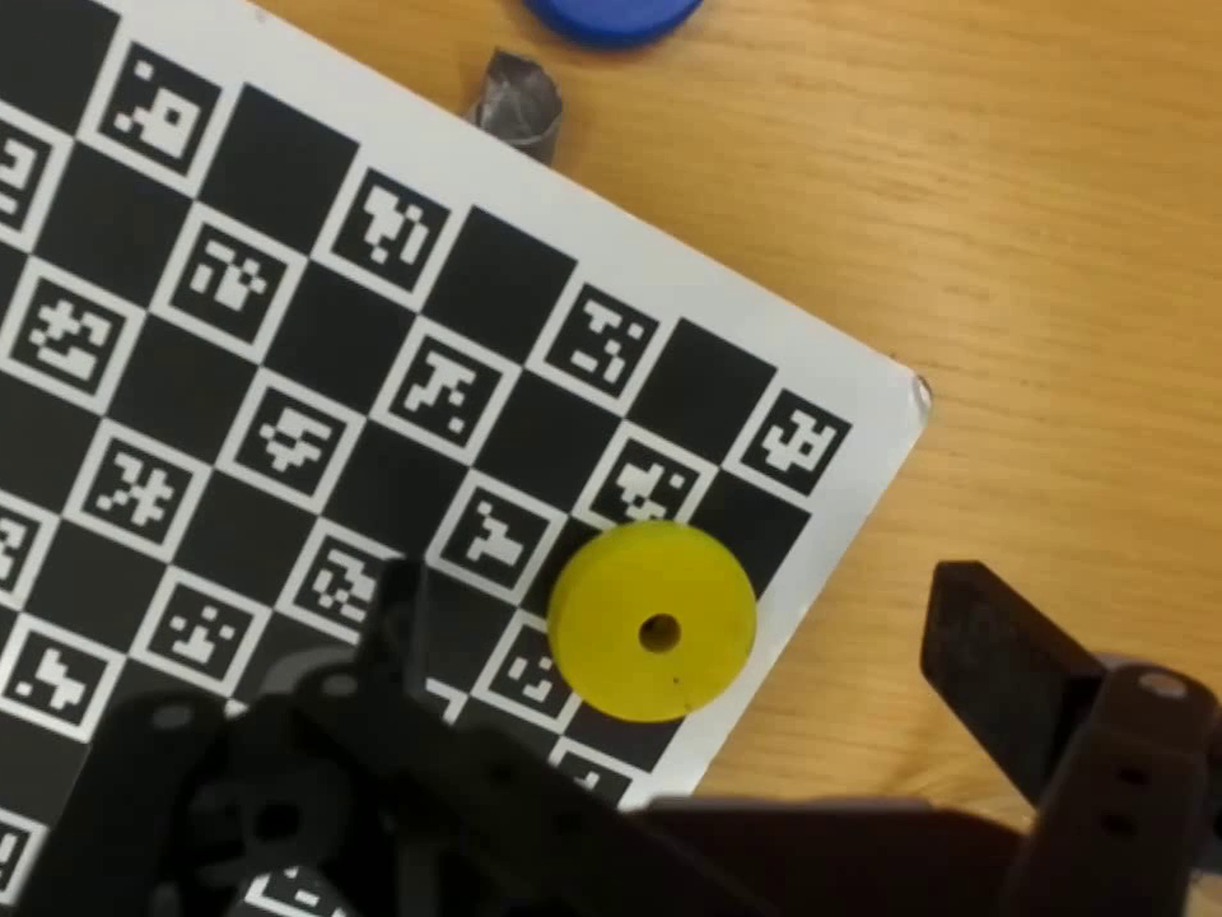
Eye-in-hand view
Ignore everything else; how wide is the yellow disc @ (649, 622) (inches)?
1.5 in.
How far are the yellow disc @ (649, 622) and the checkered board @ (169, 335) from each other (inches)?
3.9 in.
